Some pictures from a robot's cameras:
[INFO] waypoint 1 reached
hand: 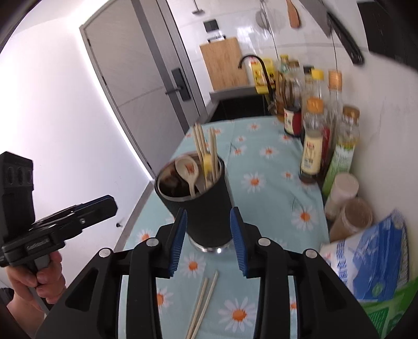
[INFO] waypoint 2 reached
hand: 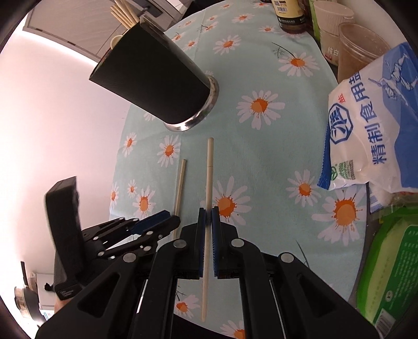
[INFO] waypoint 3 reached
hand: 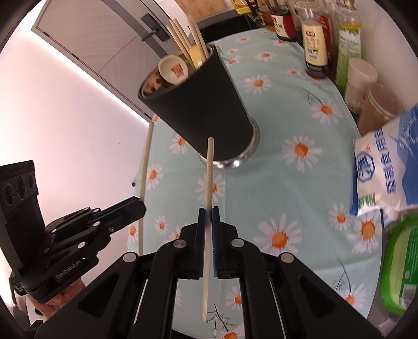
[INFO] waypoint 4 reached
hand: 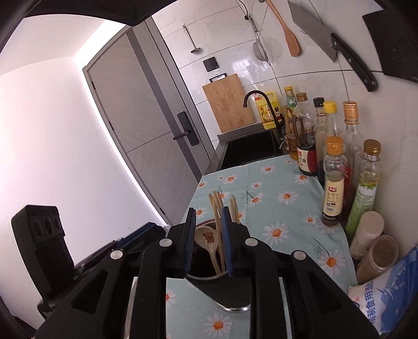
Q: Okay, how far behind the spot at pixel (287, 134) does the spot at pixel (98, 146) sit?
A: 29.6 in, approximately.
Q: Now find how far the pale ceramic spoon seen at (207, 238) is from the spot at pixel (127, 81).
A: Around 55.3 in, point to point.
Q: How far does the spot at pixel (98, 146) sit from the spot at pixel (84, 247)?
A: Estimated: 37.3 in.
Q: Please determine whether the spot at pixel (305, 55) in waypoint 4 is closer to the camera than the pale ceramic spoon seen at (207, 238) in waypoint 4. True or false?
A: false
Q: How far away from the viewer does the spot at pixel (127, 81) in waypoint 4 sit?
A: 42.6 in or so.
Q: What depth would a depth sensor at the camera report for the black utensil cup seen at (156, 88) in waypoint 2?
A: The depth is 6.6 in.
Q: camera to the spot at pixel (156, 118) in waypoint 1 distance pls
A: The spot at pixel (156, 118) in waypoint 1 sits about 53.5 in away.
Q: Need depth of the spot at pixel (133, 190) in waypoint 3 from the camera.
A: I'd estimate 62.0 in.
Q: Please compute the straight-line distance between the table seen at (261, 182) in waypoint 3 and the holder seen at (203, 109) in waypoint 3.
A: Straight line: 5.2 in.
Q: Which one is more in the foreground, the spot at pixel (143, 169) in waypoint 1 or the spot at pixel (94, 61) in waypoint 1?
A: The spot at pixel (94, 61) in waypoint 1 is nearer the lens.
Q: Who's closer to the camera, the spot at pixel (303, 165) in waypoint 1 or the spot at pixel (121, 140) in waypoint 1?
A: The spot at pixel (303, 165) in waypoint 1 is in front.
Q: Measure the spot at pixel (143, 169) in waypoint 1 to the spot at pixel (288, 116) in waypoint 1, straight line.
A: Roughly 69.7 in.
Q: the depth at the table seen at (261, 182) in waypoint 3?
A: 8.8 in, roughly.
